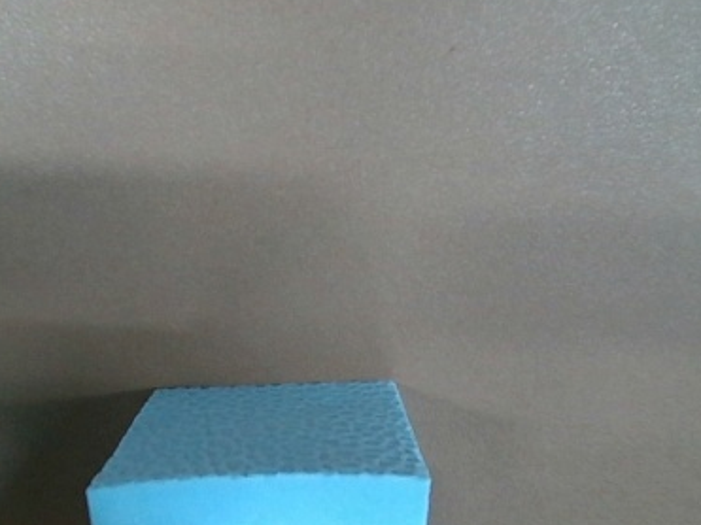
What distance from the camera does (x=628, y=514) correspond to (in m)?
0.188

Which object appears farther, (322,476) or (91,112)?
(91,112)

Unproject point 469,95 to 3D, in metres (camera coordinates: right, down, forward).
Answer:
(0.027, -0.039, 0.171)

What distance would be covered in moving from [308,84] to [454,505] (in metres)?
0.111

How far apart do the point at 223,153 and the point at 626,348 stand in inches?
4.26

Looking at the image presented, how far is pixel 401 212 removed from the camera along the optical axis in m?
0.175

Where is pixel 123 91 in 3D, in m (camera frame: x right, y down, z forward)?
(-0.053, -0.040, 0.170)

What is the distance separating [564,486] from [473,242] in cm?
6.7

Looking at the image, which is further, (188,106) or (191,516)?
(188,106)

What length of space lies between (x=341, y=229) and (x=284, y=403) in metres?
0.043

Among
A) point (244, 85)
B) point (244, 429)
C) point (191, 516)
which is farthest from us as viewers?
point (244, 85)

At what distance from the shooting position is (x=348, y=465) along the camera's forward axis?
125mm

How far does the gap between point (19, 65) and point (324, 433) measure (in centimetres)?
11.1

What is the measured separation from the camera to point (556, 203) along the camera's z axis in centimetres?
17.5

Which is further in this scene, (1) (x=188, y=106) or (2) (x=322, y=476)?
(1) (x=188, y=106)

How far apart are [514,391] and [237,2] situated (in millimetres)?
114

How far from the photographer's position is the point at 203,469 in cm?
12.4

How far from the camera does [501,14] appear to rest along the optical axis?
16.9 cm

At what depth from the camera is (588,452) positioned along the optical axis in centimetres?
18.5

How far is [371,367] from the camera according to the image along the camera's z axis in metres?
0.180

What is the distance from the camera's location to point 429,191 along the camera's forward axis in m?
0.174

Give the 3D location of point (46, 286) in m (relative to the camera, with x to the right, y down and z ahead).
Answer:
(-0.074, 0.006, 0.175)

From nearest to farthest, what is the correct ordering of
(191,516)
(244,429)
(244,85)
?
(191,516) < (244,429) < (244,85)
